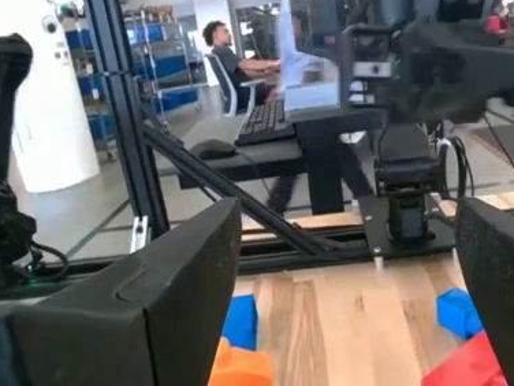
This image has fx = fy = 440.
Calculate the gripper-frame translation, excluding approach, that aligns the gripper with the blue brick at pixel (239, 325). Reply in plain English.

Translate 8.6 centimeters left and 29.8 centimeters down.

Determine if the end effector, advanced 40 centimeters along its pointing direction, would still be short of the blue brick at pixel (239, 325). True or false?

false

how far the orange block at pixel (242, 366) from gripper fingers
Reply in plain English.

The fingertips are 36.2 centimeters from the orange block at pixel (242, 366).

